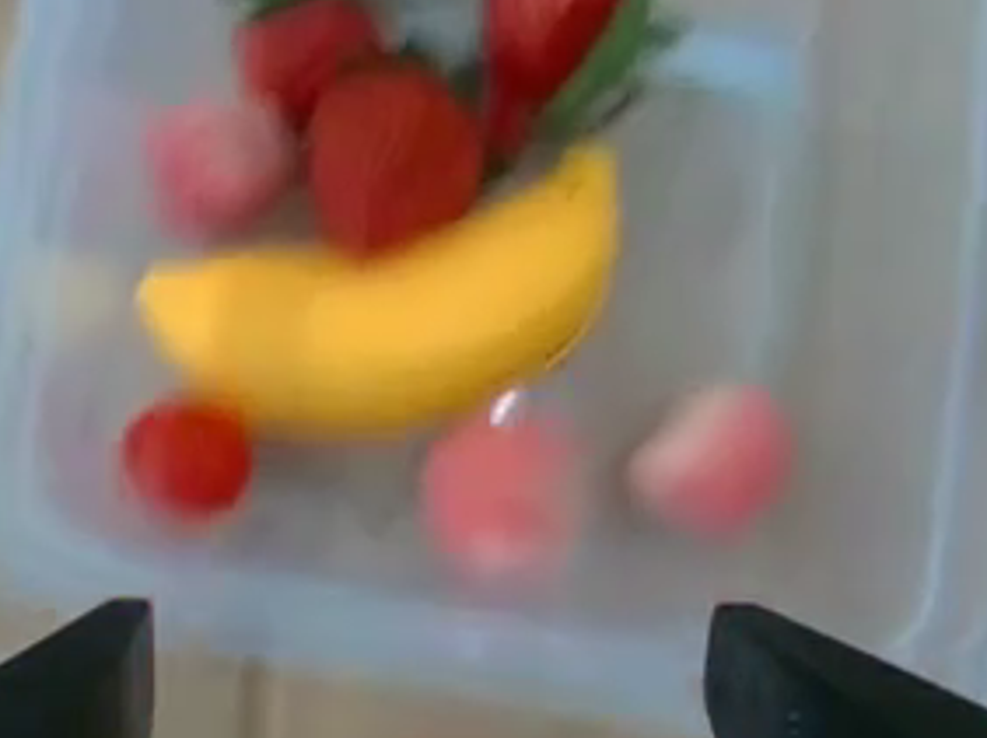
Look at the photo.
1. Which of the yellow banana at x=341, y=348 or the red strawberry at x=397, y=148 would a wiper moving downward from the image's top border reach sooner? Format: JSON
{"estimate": "the red strawberry"}
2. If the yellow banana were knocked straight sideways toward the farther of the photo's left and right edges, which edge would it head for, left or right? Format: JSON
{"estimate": "right"}
